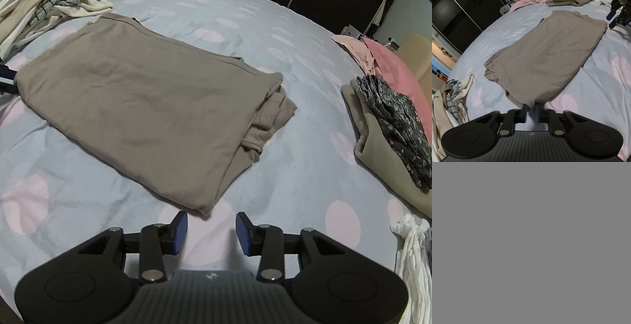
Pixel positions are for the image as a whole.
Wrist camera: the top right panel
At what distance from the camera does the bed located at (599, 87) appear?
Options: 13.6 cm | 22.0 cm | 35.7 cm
13.6 cm
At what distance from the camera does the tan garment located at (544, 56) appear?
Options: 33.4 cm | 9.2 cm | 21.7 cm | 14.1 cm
21.7 cm
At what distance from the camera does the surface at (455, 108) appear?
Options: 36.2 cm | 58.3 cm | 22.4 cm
22.4 cm
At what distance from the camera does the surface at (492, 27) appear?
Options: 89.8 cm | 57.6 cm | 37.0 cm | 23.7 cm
89.8 cm
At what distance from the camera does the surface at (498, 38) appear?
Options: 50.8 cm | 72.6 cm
50.8 cm
